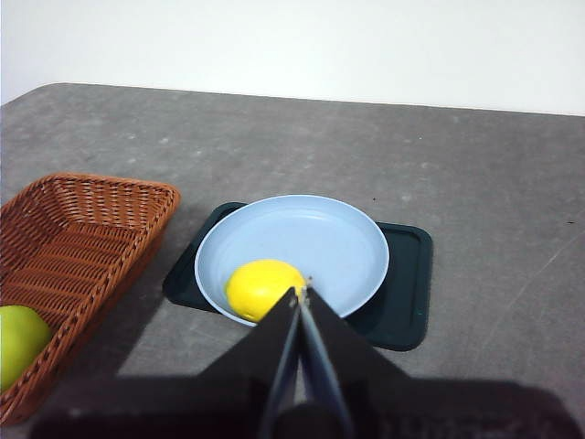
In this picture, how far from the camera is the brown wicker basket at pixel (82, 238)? Around 48.9 cm
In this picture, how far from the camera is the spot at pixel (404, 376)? Around 8.0 cm
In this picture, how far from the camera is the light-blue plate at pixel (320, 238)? Around 46.8 cm
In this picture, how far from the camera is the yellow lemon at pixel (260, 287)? Around 35.6 cm
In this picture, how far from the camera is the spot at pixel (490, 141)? Around 62.7 cm
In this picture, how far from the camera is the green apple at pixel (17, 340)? Around 31.2 cm
